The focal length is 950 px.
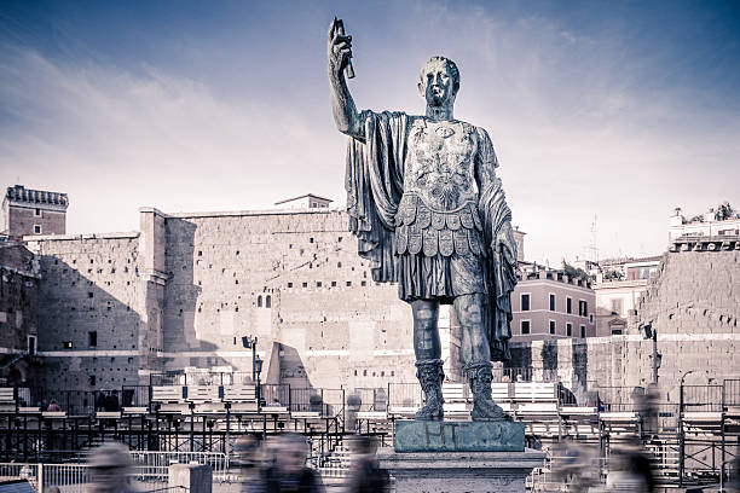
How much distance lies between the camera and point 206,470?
11617mm

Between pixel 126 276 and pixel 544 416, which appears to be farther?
pixel 126 276

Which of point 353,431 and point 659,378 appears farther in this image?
point 659,378

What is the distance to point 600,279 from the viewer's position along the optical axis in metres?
60.8

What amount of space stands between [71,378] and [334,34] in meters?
44.6

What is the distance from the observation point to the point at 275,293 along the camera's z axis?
46.8 meters

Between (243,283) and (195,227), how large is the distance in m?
3.82

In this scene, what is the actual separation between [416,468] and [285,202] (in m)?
55.8

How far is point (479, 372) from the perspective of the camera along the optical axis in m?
5.50

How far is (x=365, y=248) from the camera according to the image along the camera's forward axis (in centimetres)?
580

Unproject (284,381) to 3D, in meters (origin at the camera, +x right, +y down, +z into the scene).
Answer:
(-4.11, 6.49, 45.81)

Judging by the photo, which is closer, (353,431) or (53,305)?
(353,431)

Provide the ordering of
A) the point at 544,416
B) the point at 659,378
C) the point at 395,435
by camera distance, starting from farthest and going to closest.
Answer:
the point at 659,378 → the point at 544,416 → the point at 395,435

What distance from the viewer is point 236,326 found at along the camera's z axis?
154 feet

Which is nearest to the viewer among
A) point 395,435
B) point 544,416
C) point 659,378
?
point 395,435

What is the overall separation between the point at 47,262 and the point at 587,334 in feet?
104

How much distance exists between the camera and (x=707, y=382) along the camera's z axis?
40562 millimetres

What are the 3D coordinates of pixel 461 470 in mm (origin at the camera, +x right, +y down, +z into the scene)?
(488, 1198, 5082)

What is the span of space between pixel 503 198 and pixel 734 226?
2084 inches

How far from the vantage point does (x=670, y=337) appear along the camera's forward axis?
4141 cm

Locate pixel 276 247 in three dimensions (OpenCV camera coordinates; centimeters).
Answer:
(-464, 3, 4712)

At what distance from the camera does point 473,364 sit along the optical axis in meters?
5.53

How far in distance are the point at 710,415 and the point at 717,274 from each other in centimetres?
2348
